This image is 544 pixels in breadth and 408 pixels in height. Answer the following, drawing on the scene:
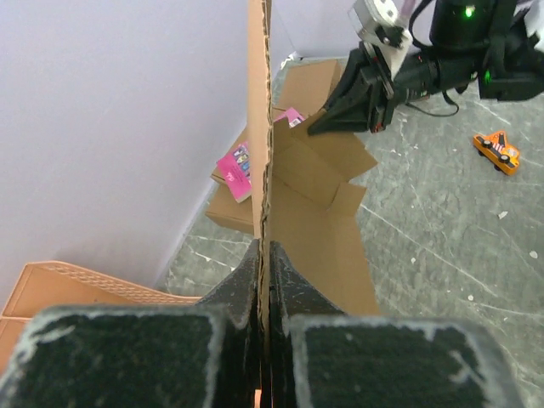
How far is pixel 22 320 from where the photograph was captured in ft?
1.52

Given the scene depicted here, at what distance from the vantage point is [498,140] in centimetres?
55.1

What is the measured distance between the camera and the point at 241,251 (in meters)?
0.69

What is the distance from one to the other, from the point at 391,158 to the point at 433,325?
64.8 cm

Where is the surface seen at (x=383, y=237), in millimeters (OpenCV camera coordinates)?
(194, 54, 573)

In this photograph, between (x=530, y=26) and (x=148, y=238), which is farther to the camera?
(x=148, y=238)

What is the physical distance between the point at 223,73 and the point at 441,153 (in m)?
0.51

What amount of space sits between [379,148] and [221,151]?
0.39m

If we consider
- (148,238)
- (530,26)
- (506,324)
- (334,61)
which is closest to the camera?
(530,26)

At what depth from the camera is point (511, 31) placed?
35.0 centimetres

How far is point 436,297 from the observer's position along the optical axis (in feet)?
1.62

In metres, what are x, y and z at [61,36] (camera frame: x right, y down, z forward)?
(-0.321, -0.259, 0.504)

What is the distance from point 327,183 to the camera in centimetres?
52.1

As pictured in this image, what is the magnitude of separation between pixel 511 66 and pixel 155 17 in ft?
1.91

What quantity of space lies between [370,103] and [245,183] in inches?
11.97

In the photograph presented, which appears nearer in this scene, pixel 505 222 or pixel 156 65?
pixel 505 222

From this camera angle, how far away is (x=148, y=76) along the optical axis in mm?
635

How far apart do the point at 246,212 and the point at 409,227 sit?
29.7cm

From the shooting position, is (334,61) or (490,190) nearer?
(490,190)

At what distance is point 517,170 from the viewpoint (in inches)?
20.98

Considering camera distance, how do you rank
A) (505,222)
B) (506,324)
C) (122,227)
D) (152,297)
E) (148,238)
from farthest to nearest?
1. (148,238)
2. (122,227)
3. (152,297)
4. (505,222)
5. (506,324)

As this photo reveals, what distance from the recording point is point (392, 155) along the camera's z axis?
2.124 feet

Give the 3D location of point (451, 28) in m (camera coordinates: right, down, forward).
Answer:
(0.187, -0.184, 0.340)
